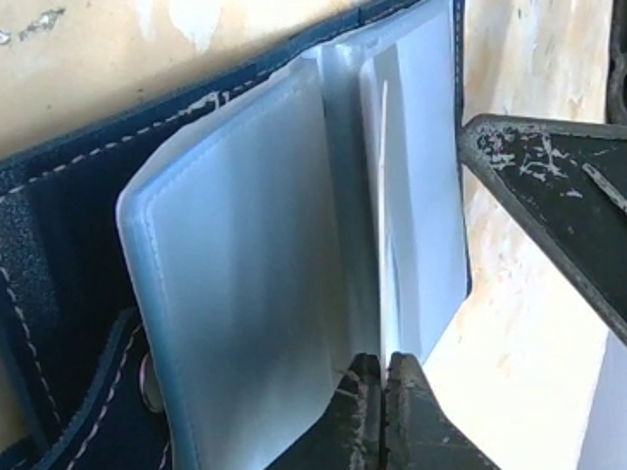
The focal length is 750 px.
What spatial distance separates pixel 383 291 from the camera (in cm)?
17.4

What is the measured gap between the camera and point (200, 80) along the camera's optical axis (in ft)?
0.424

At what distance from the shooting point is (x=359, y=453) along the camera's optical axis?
0.092 meters

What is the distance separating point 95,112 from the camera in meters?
0.113

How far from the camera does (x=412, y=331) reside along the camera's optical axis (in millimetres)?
193

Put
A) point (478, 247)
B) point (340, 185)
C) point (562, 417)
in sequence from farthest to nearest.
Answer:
1. point (562, 417)
2. point (478, 247)
3. point (340, 185)

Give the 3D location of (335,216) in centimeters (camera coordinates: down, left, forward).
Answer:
(-0.4, -0.5, 15.7)

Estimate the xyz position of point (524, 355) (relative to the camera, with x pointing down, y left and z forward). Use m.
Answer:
(0.061, -0.107, 0.367)

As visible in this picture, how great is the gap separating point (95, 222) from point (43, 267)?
1.0 cm

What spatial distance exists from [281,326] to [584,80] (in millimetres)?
278

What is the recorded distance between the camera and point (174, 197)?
10.5cm

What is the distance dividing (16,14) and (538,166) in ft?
0.467

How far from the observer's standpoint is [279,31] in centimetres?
14.7

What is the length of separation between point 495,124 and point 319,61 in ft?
0.245

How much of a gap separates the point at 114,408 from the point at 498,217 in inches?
8.06

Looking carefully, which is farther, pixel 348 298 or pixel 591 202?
pixel 591 202

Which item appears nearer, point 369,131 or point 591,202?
point 369,131

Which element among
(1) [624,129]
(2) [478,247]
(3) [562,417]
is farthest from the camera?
(3) [562,417]

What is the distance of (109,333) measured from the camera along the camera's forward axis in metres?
0.114

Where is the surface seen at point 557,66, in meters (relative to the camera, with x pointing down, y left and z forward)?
(-0.072, -0.105, 0.314)

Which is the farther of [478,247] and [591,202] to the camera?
[478,247]

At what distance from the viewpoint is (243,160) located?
0.122 m

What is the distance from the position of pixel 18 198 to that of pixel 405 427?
0.194ft
